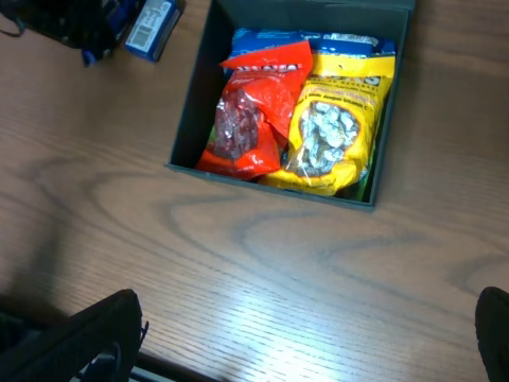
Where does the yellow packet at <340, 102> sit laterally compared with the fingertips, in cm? Right by 3.3 centimetres.
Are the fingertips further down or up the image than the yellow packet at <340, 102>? Down.
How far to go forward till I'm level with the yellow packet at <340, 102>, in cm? 25.3 centimetres.
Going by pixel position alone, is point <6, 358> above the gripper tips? No.
